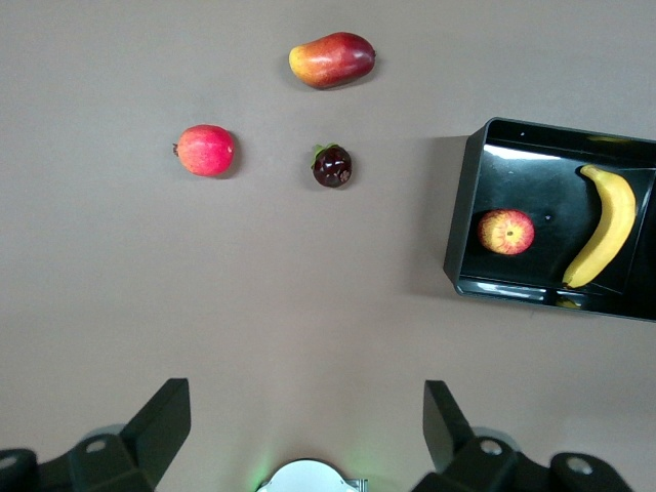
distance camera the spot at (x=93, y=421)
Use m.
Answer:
I'd say 0.706 m.
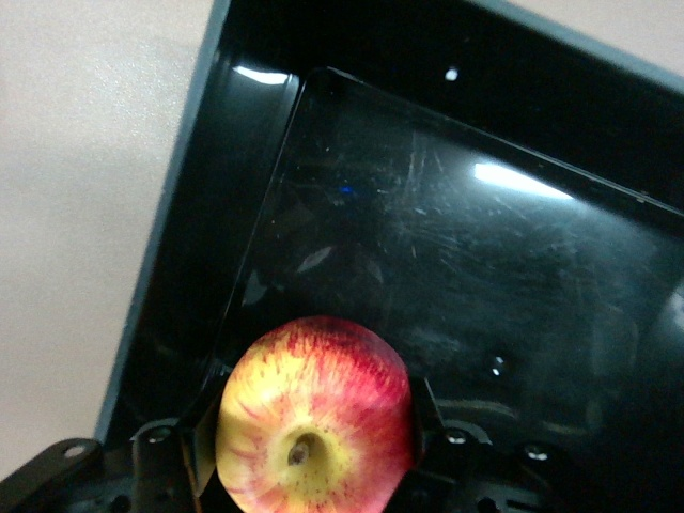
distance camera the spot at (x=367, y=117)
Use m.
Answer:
I'd say 0.201 m.
